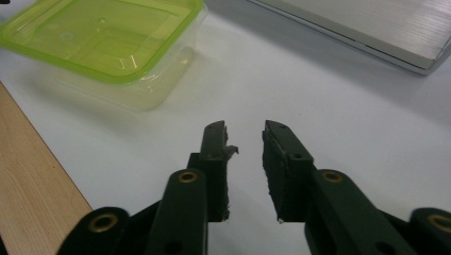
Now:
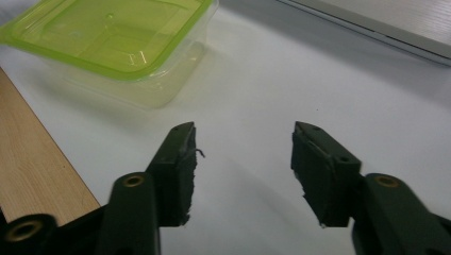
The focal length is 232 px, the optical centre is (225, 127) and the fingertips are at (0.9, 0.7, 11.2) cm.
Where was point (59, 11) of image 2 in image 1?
[51, 13]
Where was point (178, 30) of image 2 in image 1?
[169, 35]
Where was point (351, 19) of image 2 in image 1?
[335, 29]
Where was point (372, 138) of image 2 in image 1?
[349, 142]
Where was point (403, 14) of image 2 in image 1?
[381, 25]
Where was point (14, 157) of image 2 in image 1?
[3, 158]
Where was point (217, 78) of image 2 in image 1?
[206, 82]
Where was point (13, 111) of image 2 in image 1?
[2, 111]
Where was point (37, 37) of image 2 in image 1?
[28, 39]
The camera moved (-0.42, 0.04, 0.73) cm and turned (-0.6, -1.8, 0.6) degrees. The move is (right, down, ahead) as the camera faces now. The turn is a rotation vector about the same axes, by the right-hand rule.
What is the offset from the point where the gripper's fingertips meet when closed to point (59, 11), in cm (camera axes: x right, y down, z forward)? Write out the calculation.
Match in image 1: (51, 13)
Lens distortion: small
Without the rotation = (51, 13) rotated by (0.6, 1.8, -0.6) degrees = (60, 14)
Parallax in y = 14 - 11 = 3 px, too small to triangulate
Depth ~ 20.0 cm
Right of the camera ~ -14.5 cm
Down from the camera ~ -10.1 cm
Offset = (right, down, depth) - fingertips = (-14.5, -10.1, 20.0) - (0.9, 0.7, 11.2) = (-15.4, -10.8, 8.8) cm
Between the fingers? no
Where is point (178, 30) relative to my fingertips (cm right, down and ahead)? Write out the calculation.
Match in image 1: (169, 35)
Lens distortion: small
Without the rotation = (169, 35) rotated by (0.6, 1.8, -0.6) degrees = (175, 33)
Parallax in x = 175 - 178 = -3 px, too small to triangulate
Depth ~ 16.2 cm
Right of the camera = (x - centre x) * depth / focal length = (178 - 225) * 16.2 / 232 = -3.3 cm
Down from the camera = (y - centre y) * depth / focal length = (30 - 127) * 16.2 / 232 = -6.8 cm
Offset = (right, down, depth) - fingertips = (-3.3, -6.8, 16.2) - (0.9, 0.7, 11.2) = (-4.2, -7.5, 5.0) cm
Between the fingers? no
